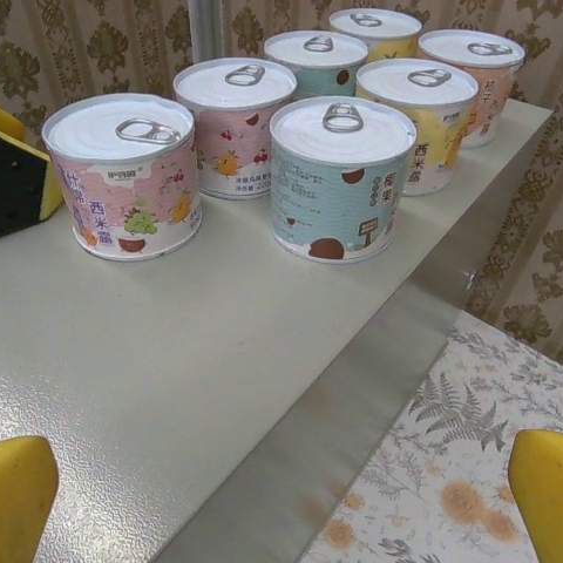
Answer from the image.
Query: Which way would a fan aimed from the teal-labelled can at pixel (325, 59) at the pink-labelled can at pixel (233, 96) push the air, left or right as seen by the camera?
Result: left
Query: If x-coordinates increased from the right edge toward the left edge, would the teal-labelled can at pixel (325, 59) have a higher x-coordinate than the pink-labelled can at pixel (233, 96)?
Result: no
